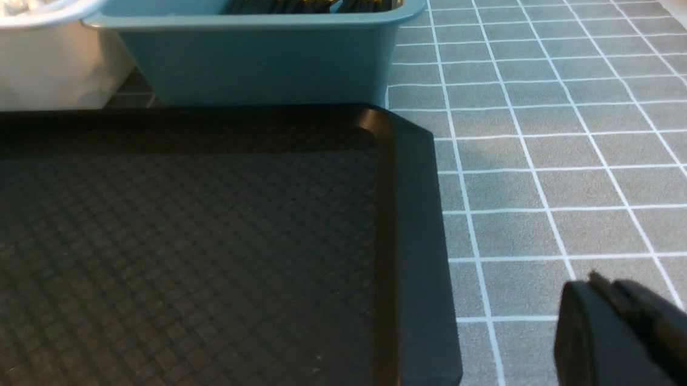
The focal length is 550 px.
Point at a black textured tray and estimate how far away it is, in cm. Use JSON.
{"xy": [182, 240], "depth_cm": 30.3}
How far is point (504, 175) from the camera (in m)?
0.334
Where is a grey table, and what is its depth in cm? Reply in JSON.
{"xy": [576, 150], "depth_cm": 35.0}
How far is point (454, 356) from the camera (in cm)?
21.2
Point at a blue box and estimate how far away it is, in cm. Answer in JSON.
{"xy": [260, 62], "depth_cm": 37.0}
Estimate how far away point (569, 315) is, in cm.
10.4
